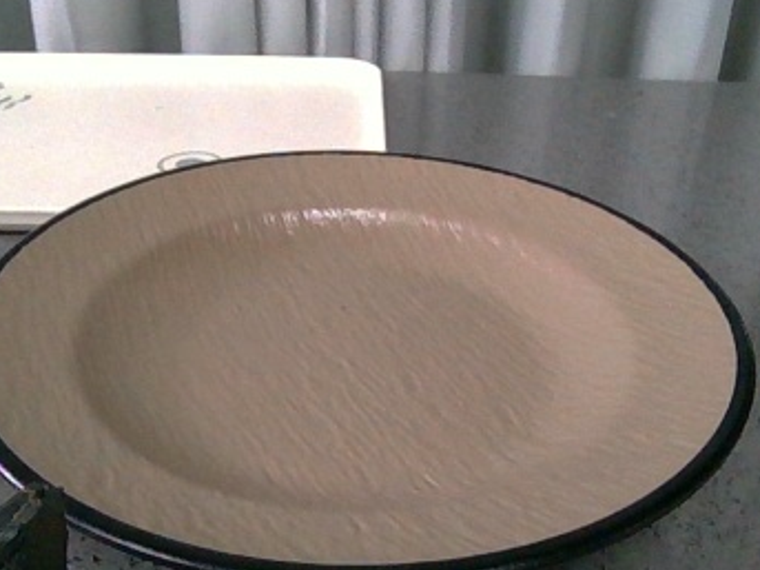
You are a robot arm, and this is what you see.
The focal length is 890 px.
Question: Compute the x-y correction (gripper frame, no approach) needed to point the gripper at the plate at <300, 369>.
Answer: left by 19 millimetres; down by 89 millimetres

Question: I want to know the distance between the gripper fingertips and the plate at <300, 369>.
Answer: 188 millimetres

